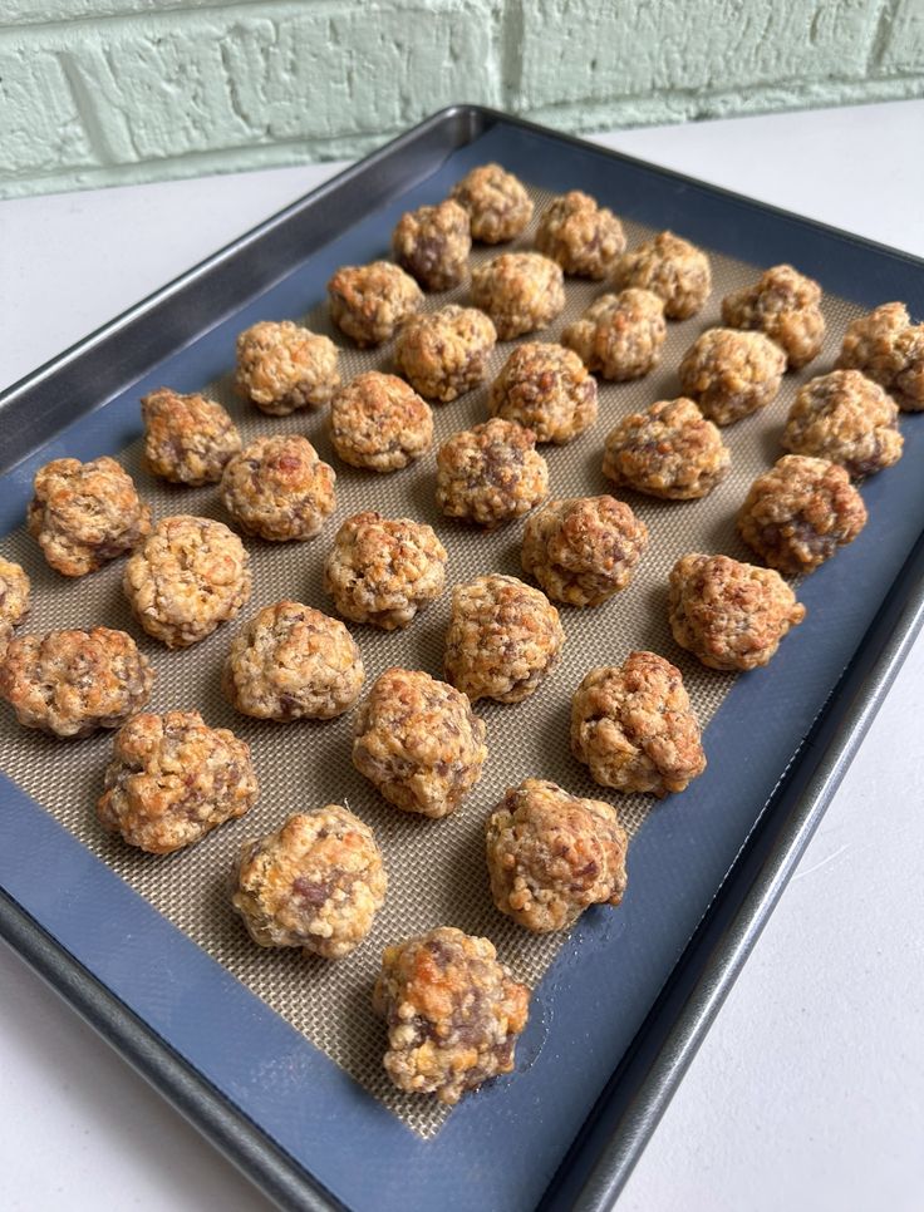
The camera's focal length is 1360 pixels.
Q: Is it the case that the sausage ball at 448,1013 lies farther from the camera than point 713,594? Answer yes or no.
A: no
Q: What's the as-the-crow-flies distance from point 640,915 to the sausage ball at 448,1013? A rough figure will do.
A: 6 cm
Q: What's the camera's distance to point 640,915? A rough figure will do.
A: 32 cm
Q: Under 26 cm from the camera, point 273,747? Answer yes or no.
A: no
